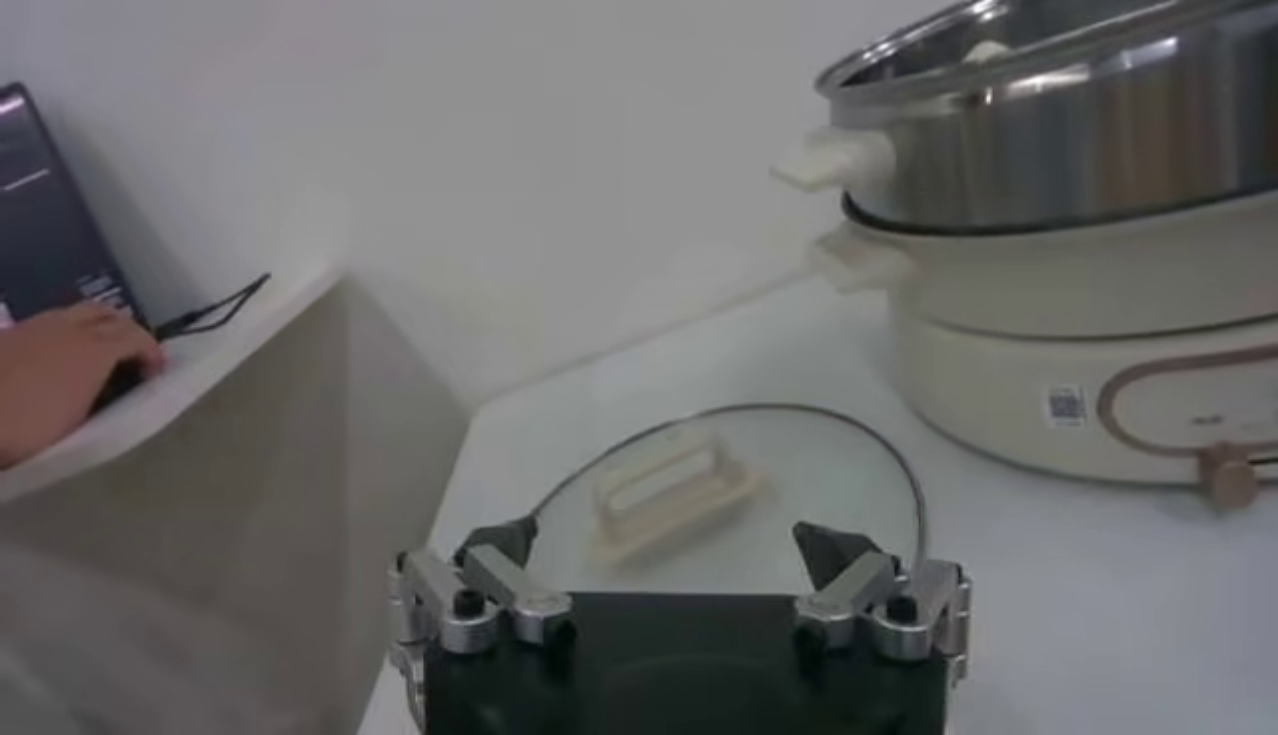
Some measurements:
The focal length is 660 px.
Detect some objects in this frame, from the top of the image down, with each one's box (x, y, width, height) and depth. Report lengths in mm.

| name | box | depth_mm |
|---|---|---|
| cream electric cooker | [775, 0, 503, 507] | 263 |
| stainless steel steamer pot | [779, 0, 499, 236] | 267 |
| black cable | [154, 274, 118, 68] | 660 |
| glass lid | [527, 403, 400, 192] | 393 |

